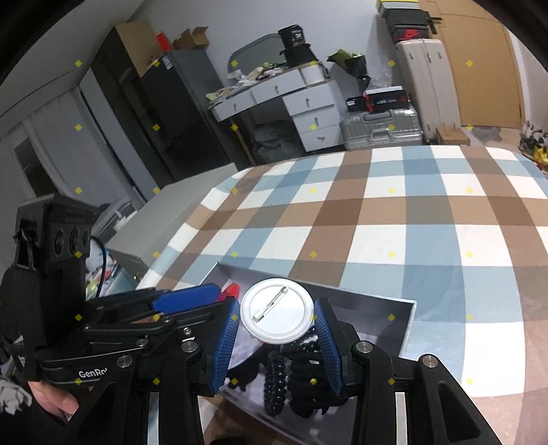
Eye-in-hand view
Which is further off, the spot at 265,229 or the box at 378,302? The spot at 265,229
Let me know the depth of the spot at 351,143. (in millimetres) Approximately 1233 mm
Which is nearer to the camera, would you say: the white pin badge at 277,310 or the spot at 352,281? The white pin badge at 277,310
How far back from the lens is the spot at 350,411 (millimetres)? Approximately 112 mm
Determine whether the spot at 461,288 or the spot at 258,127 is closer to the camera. The spot at 461,288
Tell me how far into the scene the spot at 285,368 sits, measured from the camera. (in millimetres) Approximately 126 mm
